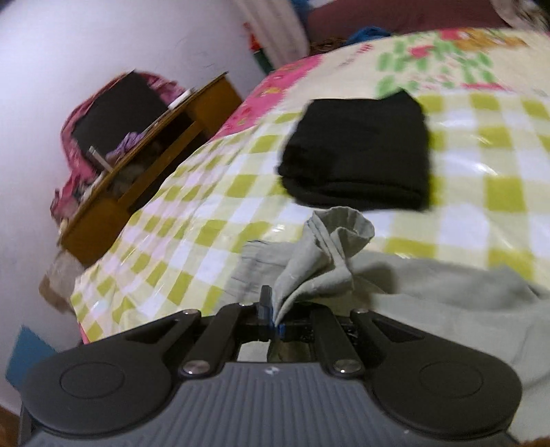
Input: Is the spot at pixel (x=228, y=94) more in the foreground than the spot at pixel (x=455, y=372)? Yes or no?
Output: No
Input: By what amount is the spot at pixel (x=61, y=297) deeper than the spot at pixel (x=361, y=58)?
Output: Approx. 18in
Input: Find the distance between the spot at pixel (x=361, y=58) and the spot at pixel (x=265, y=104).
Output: Approx. 15in
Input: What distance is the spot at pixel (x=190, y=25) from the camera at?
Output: Approx. 60in
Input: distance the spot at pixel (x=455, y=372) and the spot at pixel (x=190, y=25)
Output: Approx. 95in
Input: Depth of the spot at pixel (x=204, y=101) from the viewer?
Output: Approx. 51in
